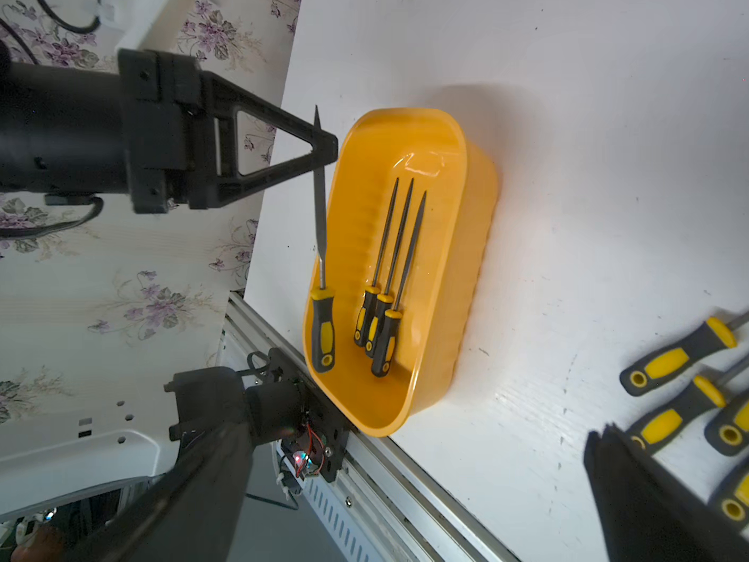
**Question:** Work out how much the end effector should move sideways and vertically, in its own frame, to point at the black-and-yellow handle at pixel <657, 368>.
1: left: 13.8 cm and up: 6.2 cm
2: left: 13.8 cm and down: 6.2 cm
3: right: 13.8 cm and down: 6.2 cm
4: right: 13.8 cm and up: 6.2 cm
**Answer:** 3

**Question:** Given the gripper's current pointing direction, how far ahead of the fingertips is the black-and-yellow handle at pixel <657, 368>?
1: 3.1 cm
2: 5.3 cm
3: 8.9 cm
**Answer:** 3

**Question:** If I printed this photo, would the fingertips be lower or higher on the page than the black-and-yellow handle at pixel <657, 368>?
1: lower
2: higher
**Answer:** 1

